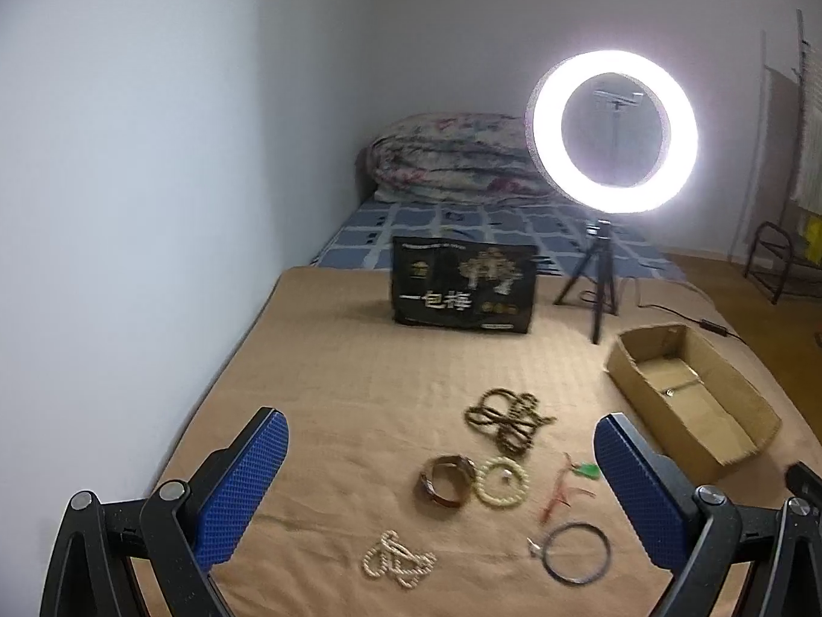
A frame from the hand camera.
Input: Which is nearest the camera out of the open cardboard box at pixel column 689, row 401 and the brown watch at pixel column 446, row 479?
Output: brown watch
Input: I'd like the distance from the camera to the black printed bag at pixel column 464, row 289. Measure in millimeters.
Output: 602
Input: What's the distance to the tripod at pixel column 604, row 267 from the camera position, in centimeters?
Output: 58.6
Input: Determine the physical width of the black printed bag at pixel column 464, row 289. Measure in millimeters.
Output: 149
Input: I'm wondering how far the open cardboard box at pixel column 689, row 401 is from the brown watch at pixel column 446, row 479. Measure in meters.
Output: 0.380
